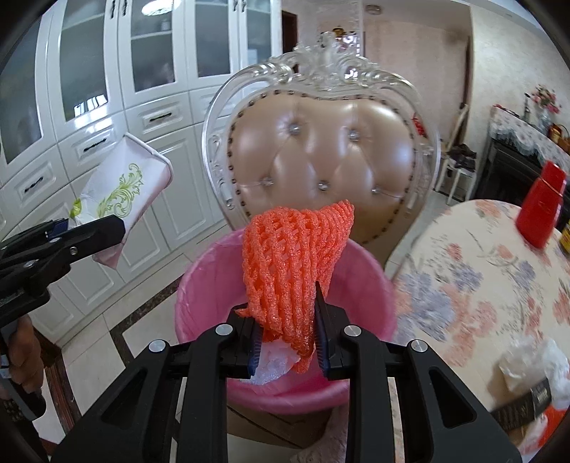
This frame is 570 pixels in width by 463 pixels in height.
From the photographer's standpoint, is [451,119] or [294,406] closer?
[294,406]

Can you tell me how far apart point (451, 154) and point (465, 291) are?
7.514ft

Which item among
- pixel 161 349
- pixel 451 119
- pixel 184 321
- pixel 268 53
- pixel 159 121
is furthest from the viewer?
pixel 451 119

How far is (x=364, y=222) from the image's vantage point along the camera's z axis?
1.623 ft

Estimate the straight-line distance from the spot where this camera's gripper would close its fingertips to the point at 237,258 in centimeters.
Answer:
19.4

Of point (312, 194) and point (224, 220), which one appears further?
point (224, 220)

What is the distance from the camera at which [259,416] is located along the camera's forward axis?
0.275 metres

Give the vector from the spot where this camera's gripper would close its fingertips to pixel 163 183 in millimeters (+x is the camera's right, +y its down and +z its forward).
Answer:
(-89, -73, 7)

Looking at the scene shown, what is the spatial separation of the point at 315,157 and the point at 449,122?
369.8 cm

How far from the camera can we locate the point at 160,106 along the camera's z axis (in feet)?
2.787

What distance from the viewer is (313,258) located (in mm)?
102

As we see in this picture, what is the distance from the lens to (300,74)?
15.16 inches

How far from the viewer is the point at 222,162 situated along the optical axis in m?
0.457

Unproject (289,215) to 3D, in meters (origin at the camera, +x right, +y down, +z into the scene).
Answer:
(0.002, -0.011, 0.120)

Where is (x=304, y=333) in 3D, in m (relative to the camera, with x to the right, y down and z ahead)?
(0.008, 0.044, 0.091)

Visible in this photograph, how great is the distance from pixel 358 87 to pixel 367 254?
37.4 cm

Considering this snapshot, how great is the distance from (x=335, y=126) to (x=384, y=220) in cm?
25.0

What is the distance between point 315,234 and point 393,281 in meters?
0.234

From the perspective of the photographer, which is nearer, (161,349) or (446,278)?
(161,349)

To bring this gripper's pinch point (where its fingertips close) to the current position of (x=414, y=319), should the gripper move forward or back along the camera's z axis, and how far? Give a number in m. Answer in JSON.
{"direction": "forward", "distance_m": 0.097}

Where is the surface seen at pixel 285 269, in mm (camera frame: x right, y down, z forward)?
(0, 15, 94)

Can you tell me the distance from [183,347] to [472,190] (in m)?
2.690

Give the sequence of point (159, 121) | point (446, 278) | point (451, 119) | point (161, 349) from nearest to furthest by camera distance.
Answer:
1. point (161, 349)
2. point (446, 278)
3. point (159, 121)
4. point (451, 119)

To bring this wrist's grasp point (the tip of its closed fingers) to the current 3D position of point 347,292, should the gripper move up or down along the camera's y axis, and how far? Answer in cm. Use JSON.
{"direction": "down", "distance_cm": 4.8}

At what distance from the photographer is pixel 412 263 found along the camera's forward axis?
0.976 feet

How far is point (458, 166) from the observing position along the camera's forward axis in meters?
1.626

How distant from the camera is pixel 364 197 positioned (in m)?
0.451
